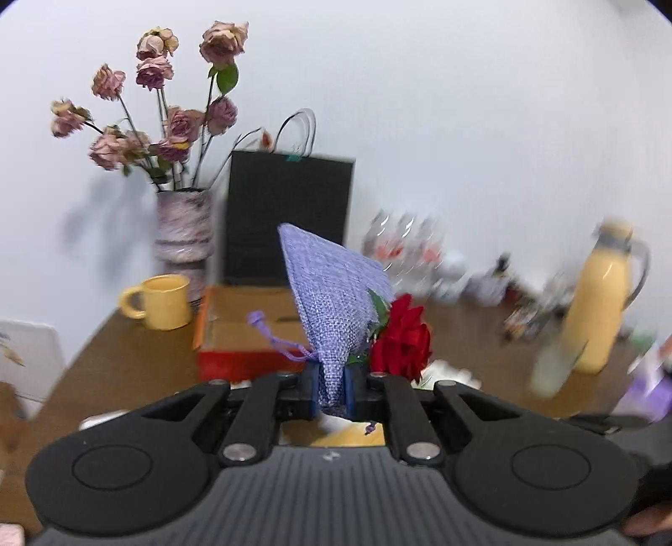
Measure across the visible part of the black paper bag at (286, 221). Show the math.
Physical size: about 24.8 cm
Edges: (224, 215), (344, 227)
Apparent size = sqrt((344 - 224)^2 + (227 - 215)^2) = 121 px
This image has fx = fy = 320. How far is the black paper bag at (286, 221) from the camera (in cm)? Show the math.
Distance from the camera = focal length * physical size / apparent size = 320 * 24.8 / 121 = 65.6 cm
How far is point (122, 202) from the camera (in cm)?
62.5
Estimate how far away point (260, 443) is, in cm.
6.2
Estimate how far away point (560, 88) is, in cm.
74.3
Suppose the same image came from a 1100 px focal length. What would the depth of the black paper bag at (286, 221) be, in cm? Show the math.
Distance from the camera = focal length * physical size / apparent size = 1100 * 24.8 / 121 = 225.5 cm
